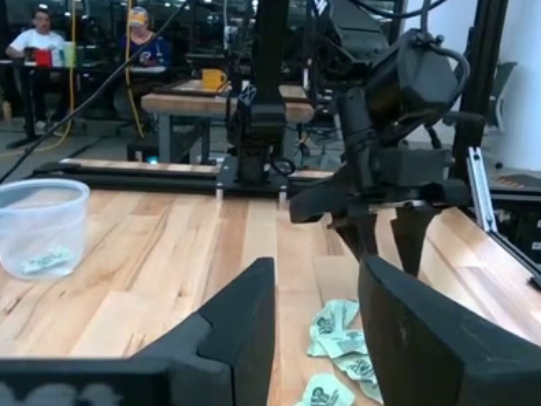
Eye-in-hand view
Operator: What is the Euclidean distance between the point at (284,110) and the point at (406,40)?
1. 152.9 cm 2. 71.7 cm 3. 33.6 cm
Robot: 3
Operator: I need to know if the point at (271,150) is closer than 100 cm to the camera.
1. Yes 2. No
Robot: 1
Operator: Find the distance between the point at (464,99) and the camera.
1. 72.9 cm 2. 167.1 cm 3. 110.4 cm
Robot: 1
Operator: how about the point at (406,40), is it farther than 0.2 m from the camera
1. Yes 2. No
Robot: 1
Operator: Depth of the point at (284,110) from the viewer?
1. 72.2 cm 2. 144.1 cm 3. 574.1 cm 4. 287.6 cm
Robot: 1
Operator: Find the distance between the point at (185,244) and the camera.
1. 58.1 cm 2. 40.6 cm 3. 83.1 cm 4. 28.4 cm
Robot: 1
